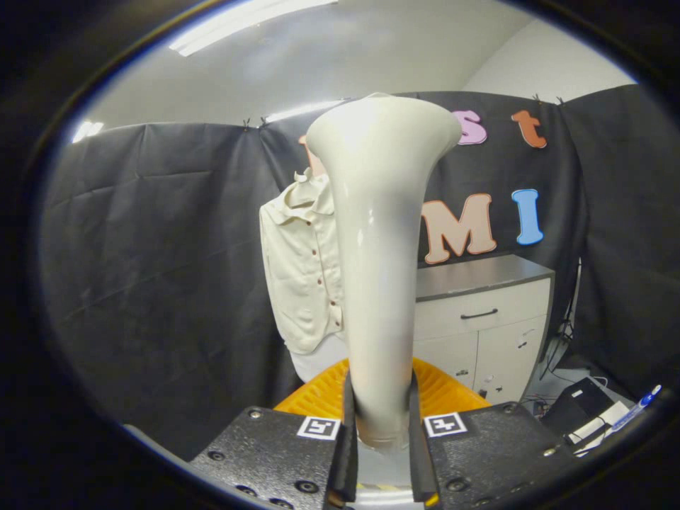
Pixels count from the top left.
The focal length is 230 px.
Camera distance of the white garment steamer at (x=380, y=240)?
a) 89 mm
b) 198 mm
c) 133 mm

a

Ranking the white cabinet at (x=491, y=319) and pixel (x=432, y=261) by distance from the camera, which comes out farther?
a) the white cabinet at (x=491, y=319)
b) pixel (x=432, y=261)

b

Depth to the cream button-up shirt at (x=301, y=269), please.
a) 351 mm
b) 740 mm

b

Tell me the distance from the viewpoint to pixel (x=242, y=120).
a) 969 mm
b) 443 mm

a

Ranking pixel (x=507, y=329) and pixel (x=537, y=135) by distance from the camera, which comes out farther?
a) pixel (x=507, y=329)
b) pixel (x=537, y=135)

b

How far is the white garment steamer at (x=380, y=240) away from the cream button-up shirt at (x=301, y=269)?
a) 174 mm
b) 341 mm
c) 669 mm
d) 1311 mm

c

